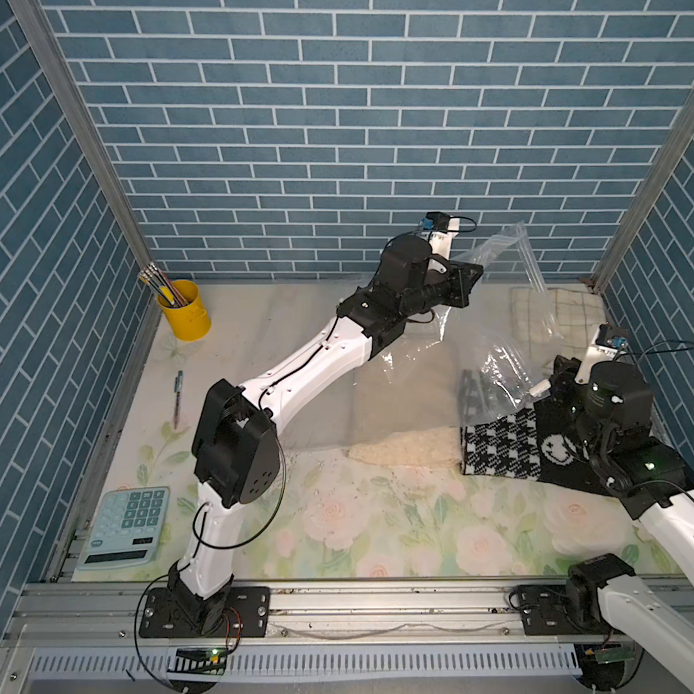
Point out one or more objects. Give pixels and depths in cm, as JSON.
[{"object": "yellow pen cup", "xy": [190, 322], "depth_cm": 105.8}]
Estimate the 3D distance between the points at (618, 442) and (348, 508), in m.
0.49
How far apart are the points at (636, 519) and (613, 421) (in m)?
0.11
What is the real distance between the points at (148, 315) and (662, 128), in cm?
126.4
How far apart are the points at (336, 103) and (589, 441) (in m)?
0.74
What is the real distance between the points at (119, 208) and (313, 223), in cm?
44.1
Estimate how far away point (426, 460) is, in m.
0.88
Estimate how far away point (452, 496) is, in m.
0.88
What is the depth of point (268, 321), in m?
1.14
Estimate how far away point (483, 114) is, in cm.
91.8
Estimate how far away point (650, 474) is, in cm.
52.1
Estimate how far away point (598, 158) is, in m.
1.00
